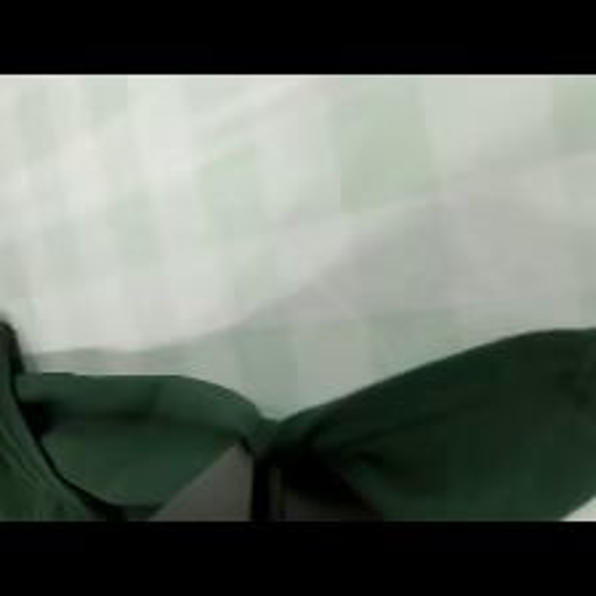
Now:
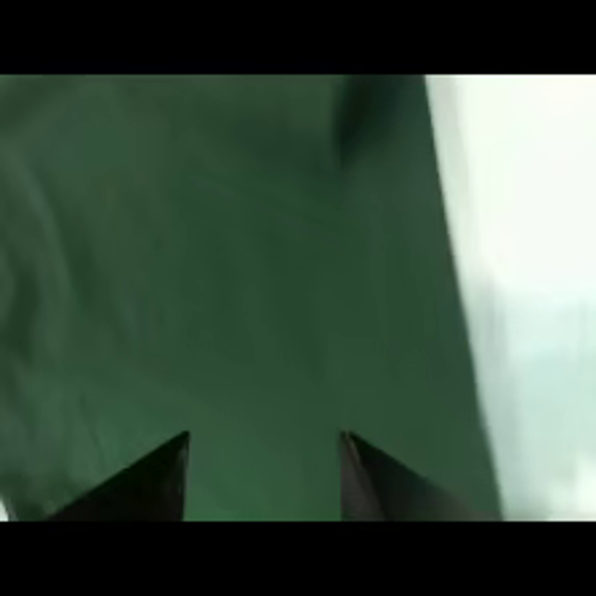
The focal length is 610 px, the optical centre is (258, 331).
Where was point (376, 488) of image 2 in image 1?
on the gripper
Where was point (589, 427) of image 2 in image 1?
out of view
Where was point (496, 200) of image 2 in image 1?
out of view
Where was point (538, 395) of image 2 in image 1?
out of view
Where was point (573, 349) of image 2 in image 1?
out of view
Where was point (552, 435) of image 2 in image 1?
out of view
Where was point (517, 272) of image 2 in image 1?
out of view
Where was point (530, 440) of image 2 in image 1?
out of view
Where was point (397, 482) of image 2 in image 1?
on the gripper
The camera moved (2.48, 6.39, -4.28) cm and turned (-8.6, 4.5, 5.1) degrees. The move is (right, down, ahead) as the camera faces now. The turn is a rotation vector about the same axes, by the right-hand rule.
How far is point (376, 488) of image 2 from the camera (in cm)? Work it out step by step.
In image 1: it moves with the camera, so can't triangulate
Estimated depth ≈ 15.3 cm
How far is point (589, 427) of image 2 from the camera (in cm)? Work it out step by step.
In image 1: out of view, so can't triangulate
Estimated depth ≈ 24.5 cm
